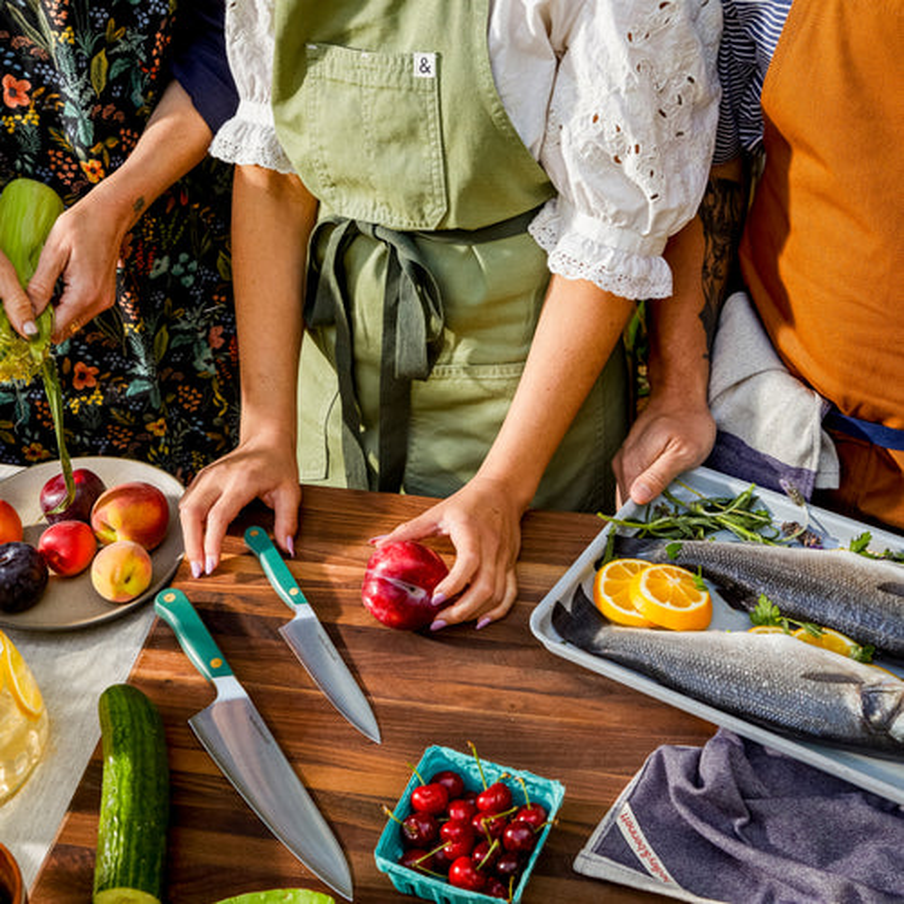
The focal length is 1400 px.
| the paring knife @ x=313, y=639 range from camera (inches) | 46 |
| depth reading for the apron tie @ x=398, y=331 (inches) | 53 |
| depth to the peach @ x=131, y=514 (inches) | 50 |
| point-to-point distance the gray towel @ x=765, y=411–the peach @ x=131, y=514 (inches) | 23 |
